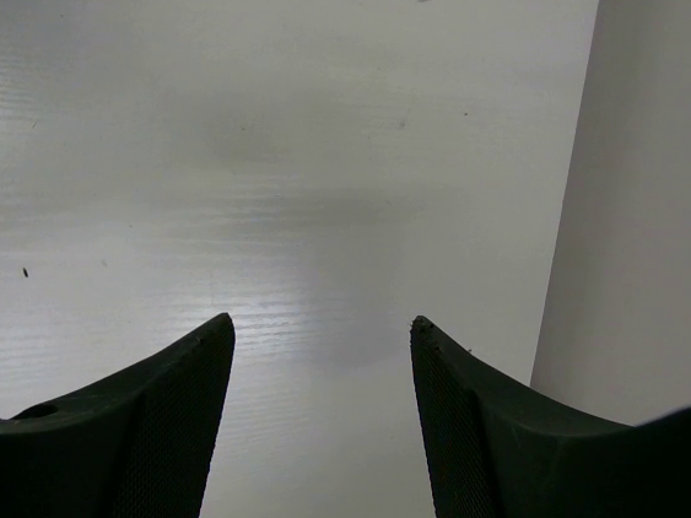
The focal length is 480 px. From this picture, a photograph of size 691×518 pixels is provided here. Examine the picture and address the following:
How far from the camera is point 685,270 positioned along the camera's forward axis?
0.872ft

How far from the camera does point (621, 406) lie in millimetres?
304

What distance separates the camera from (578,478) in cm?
4.9

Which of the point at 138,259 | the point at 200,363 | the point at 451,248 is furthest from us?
the point at 451,248

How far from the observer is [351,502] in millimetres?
290

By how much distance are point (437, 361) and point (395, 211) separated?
15.0 centimetres

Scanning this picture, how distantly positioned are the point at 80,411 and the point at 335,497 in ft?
0.797

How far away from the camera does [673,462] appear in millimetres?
36

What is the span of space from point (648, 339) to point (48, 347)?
317mm

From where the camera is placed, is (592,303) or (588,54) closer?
(588,54)

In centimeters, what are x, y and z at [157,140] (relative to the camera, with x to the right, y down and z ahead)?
(-7.6, -4.8, 19.3)

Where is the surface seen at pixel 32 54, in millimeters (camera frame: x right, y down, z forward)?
(-111, -73, 168)

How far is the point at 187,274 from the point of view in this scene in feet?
0.695

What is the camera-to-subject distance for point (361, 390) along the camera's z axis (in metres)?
0.269

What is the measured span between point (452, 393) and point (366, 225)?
15.8cm

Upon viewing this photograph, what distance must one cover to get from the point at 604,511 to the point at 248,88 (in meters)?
0.195

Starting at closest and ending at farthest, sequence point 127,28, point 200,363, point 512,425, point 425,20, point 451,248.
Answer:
point 512,425 < point 200,363 < point 127,28 < point 425,20 < point 451,248

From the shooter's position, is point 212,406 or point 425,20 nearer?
point 212,406

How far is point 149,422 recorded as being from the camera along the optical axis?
0.084m

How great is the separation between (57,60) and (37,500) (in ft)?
0.550

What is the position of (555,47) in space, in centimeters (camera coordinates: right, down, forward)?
(11.4, -11.5, 26.2)

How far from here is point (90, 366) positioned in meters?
0.204

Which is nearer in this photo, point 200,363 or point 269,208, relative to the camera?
point 200,363
